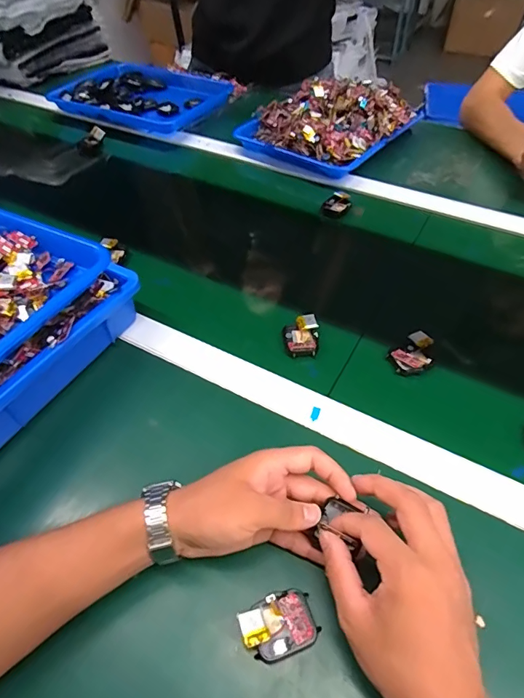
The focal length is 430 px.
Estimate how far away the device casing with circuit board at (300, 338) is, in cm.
49.5
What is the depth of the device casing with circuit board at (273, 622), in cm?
30.8
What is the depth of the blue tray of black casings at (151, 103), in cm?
94.4
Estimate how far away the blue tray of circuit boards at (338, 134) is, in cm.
82.1
